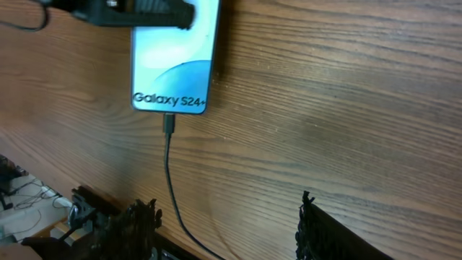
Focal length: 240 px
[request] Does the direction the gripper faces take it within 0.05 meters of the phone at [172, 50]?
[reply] No.
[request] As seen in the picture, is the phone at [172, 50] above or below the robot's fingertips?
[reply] Above.
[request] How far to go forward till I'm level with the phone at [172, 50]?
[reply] Approximately 0.148 meters.
